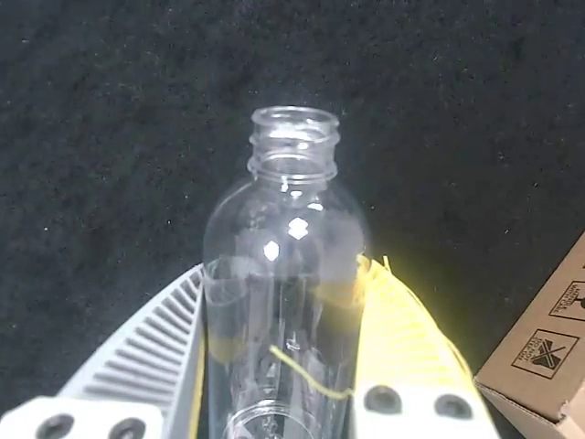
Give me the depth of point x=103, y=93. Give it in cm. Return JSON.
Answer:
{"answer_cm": 17.4}
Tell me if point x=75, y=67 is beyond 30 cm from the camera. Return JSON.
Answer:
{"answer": false}
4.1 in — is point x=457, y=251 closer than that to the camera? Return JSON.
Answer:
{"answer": false}
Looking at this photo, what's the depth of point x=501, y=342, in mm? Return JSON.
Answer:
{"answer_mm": 202}
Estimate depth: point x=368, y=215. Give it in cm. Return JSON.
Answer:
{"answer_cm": 19.6}
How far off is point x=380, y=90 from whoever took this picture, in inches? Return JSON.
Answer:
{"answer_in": 8.0}
